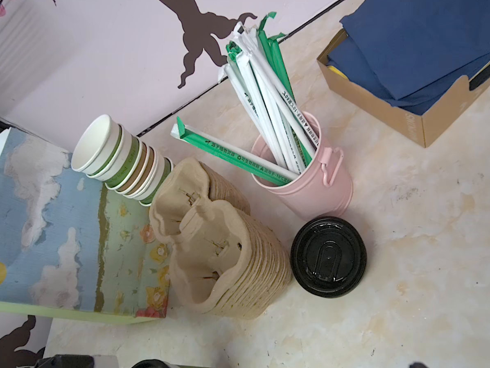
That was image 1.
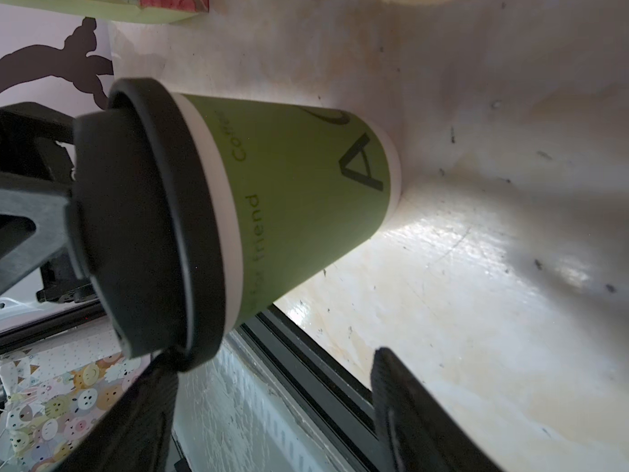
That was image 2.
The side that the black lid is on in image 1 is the right.
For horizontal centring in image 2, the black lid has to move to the right.
